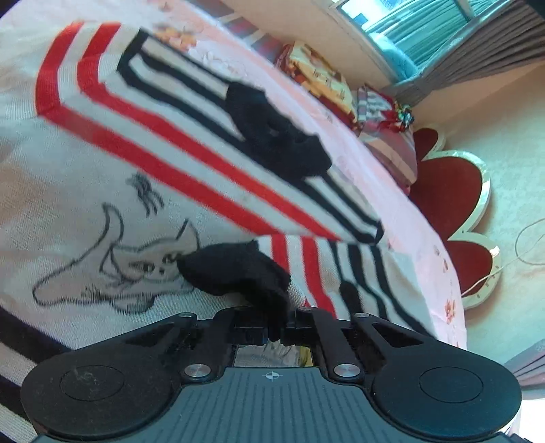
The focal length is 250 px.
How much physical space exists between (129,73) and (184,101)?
59mm

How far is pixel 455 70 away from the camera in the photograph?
3.827ft

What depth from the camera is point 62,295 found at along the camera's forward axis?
0.090m

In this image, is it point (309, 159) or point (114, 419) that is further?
point (309, 159)

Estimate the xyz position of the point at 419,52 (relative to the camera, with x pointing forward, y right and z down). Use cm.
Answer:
(193.3, 160.5, -204.0)

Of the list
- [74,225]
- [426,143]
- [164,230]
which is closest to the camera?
[74,225]

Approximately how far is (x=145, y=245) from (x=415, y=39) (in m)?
3.299

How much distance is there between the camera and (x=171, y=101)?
7.10 inches

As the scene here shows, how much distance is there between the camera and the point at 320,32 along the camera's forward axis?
126.8 cm

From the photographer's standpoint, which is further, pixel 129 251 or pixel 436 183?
pixel 436 183

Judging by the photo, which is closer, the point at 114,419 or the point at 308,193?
the point at 114,419

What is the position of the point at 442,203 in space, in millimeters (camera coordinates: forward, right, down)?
(1281, 1003, -196)

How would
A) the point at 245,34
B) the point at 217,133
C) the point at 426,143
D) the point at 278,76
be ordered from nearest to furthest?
1. the point at 217,133
2. the point at 278,76
3. the point at 245,34
4. the point at 426,143

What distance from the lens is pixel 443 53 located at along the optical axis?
1.117m

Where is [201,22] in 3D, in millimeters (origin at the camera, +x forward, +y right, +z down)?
(263, -107, -313)

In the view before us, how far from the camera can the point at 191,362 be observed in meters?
0.065

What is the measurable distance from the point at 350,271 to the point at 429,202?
145.0 cm

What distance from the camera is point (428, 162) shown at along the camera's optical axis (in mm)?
1477

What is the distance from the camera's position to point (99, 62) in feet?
0.444

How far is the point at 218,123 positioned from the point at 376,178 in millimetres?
337

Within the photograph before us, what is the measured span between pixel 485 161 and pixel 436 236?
3.842ft

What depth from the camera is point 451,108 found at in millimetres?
1467

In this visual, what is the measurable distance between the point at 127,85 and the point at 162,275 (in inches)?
6.08
